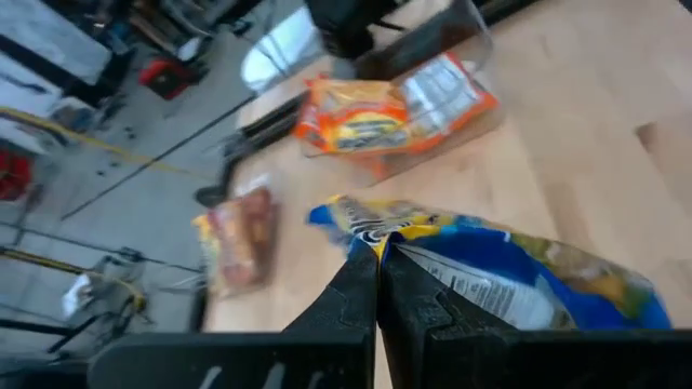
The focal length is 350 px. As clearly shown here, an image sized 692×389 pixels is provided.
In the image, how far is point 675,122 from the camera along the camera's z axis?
315mm

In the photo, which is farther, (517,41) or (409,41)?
(409,41)

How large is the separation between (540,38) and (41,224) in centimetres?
572.8

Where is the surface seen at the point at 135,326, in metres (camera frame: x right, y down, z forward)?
(-1.418, 0.858, 2.309)

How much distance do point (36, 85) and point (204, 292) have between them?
18.346 ft

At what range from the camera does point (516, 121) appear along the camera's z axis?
0.41m

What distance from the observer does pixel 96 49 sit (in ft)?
14.93

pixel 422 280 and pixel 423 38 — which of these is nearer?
pixel 422 280

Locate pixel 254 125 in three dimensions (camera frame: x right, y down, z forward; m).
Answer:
(-0.199, -0.152, 0.738)

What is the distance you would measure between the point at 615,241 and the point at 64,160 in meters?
6.15

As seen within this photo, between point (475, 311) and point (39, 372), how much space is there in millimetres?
2595

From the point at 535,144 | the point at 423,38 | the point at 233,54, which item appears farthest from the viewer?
the point at 233,54

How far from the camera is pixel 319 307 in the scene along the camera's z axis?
6.4cm

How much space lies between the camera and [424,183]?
448 mm

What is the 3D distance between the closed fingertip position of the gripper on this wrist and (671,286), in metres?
0.29

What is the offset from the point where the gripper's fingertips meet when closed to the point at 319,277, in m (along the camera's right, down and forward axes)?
(-0.050, 0.089, 0.369)

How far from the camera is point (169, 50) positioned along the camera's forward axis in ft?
12.83

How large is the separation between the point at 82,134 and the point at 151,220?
8.458 ft

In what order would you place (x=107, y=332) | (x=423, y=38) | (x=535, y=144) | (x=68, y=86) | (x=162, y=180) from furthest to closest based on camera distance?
(x=68, y=86)
(x=162, y=180)
(x=107, y=332)
(x=423, y=38)
(x=535, y=144)

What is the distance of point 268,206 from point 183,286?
1.98 meters

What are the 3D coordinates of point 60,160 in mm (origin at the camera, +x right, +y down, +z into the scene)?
(-3982, -519, 4776)

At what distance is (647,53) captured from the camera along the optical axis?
0.36m

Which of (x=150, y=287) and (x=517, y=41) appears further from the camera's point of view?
(x=150, y=287)

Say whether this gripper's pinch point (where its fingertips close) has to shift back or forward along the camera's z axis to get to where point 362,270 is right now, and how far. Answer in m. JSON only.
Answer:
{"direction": "back", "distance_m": 0.028}

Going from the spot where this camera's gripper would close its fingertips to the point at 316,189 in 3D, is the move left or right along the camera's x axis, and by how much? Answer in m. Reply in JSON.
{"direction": "left", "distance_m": 0.062}

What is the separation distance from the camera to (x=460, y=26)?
0.50 metres

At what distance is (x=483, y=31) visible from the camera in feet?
1.64
